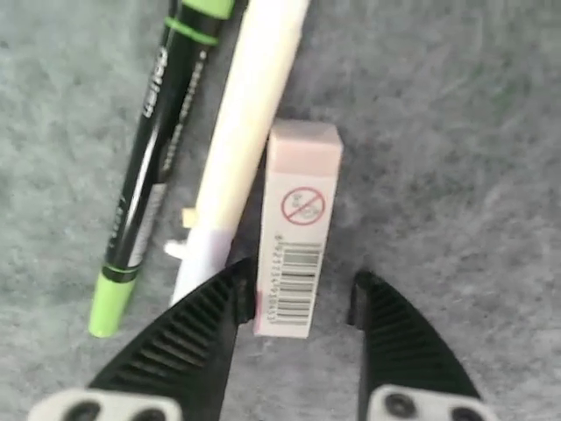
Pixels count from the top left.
Would a person facing the camera see the eraser to the left of the green-and-black pen seen at (154,175)?
yes

To push the green-and-black pen seen at (154,175) away from the eraser, which side of the green-and-black pen seen at (154,175) does my hand go on, right or left, from the camera's view?
right

